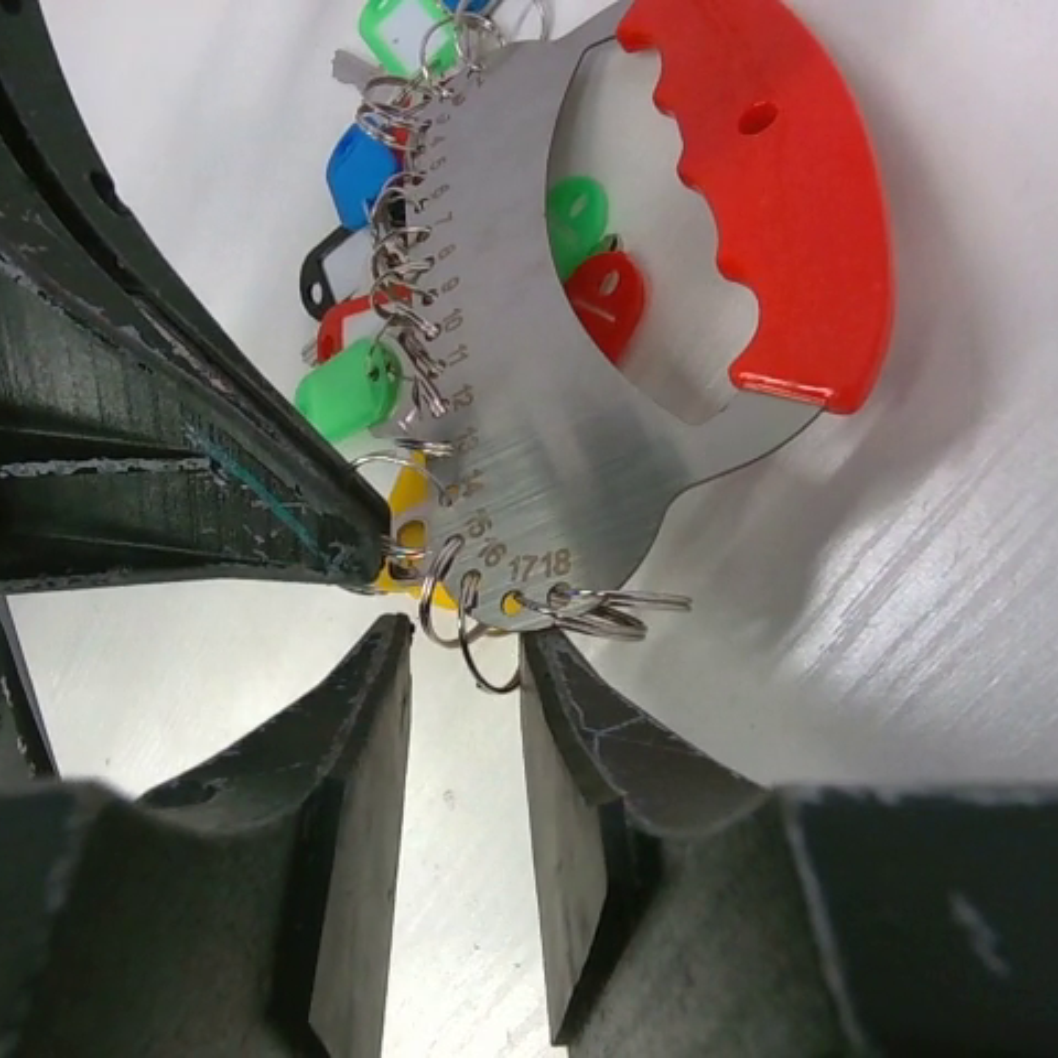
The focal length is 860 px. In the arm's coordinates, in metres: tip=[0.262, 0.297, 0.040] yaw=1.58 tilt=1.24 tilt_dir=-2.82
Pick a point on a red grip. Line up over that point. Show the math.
Red grip: pixel (776, 153)
Where the gripper would land: (465, 629)
Error right in the image ≈ 0.057 m
Error up in the image ≈ 0.073 m
Image right, in the arm's axes = (cos(yaw), sin(yaw)) = (cos(1.58), sin(1.58)) = (-0.009, 1.000)
Image up, in the arm's axes = (-sin(yaw), cos(yaw)) = (-1.000, -0.009)
Move = error right × image right + error up × image up = 0.057 × (-0.009, 1.000) + 0.073 × (-1.000, -0.009) = (-0.074, 0.056) m
Goal = tip + move = (0.262, 0.297) + (-0.074, 0.056) = (0.188, 0.353) m
Length of the move = √((-0.074)² + 0.056²) = 0.093 m
Already lined up (within 0.02 m)? 0.093 ≥ 0.02, so no
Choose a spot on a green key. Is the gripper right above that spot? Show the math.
Green key: pixel (347, 395)
Where the gripper would land: (465, 629)
Error right in the image ≈ -0.051 m
Error up in the image ≈ 0.061 m
Image right, in the arm's axes = (cos(yaw), sin(yaw)) = (cos(1.58), sin(1.58)) = (-0.009, 1.000)
Image up, in the arm's axes = (-sin(yaw), cos(yaw)) = (-1.000, -0.009)
Move = error right × image right + error up × image up = -0.051 × (-0.009, 1.000) + 0.061 × (-1.000, -0.009) = (-0.061, -0.052) m
Goal = tip + move = (0.262, 0.297) + (-0.061, -0.052) = (0.201, 0.245) m
Length of the move = √((-0.061)² + (-0.052)²) = 0.080 m
Lined up (within 0.02 m)? 0.080 ≥ 0.02, so no
